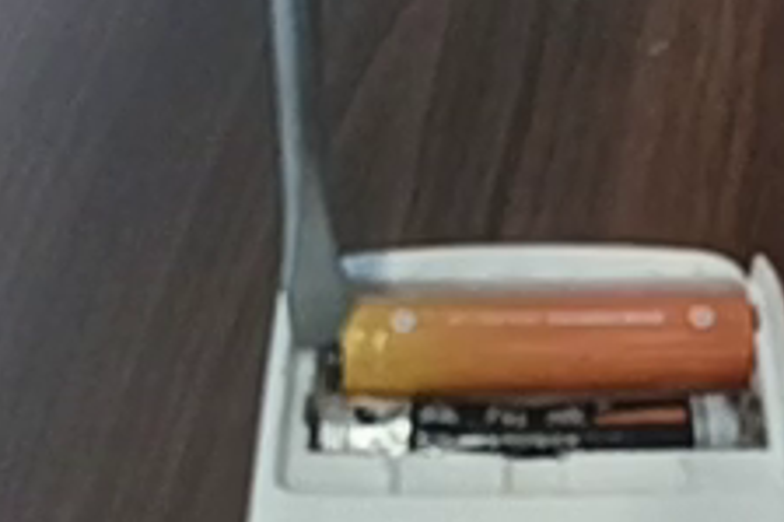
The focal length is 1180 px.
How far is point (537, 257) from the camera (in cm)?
12.6
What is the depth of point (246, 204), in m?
0.221
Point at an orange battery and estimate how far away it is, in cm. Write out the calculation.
Position in the image: (449, 338)
Edge pixels: (340, 345), (753, 340)
Apparent span = sqrt((753 - 340)^2 + (345 - 340)^2) = 413 px
True span: about 4.1 cm
Distance from the camera = focal length * true span / apparent span = 1180 * 4.1 / 413 = 11.7 cm
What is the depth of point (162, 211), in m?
0.243
